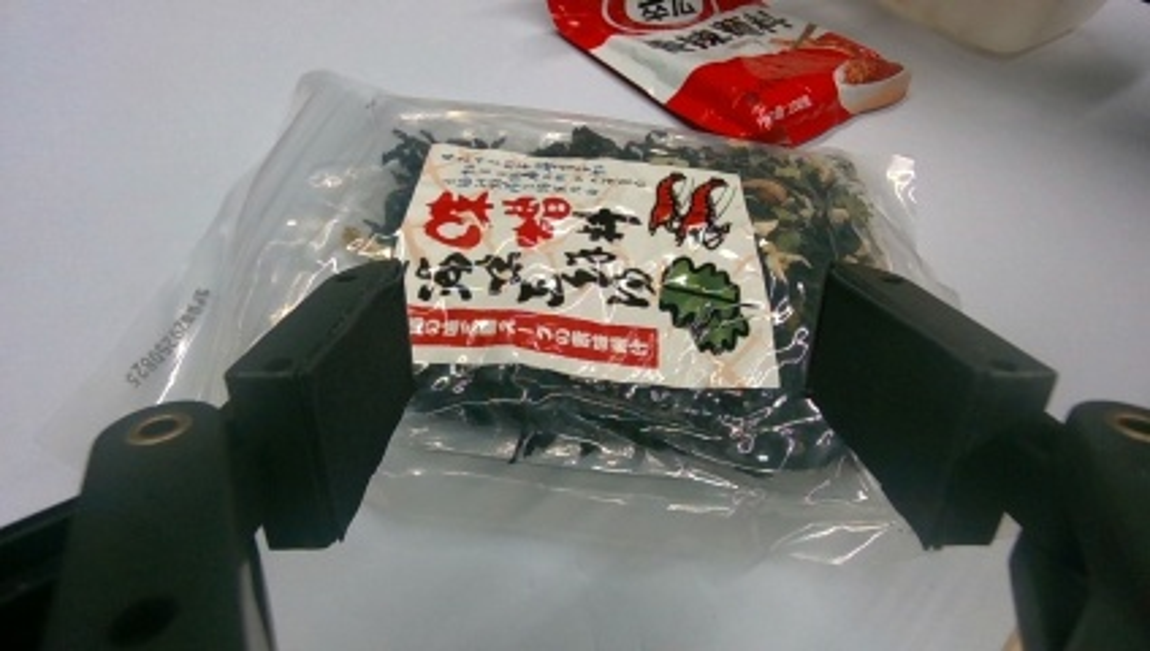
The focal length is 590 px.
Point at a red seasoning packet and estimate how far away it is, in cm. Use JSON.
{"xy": [749, 71], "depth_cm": 28.9}
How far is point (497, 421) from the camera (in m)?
0.162
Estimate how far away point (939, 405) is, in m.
0.079
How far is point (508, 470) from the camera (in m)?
0.158
